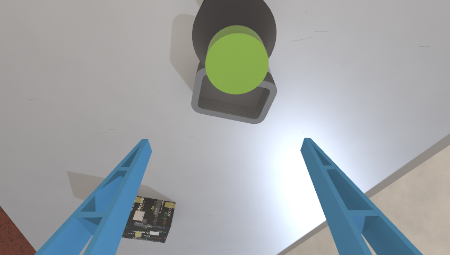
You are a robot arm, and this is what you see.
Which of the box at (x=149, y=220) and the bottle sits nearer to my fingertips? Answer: bottle
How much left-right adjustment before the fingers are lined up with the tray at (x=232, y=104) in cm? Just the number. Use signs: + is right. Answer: 1.0
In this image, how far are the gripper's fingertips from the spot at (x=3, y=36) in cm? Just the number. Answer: 27.4
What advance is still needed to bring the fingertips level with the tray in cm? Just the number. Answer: 13.6
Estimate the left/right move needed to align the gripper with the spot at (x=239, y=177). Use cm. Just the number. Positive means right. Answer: 2.6
